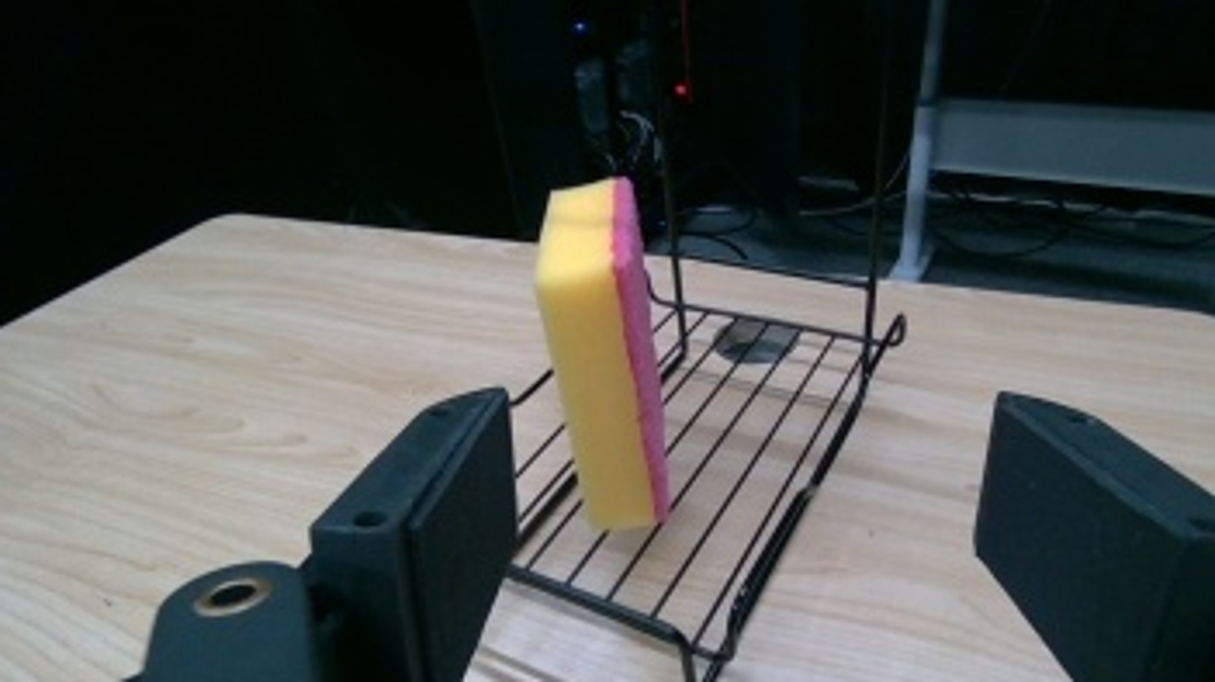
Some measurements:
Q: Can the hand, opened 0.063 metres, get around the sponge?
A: yes
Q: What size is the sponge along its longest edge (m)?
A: 0.122 metres
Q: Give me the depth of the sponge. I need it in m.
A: 0.222 metres
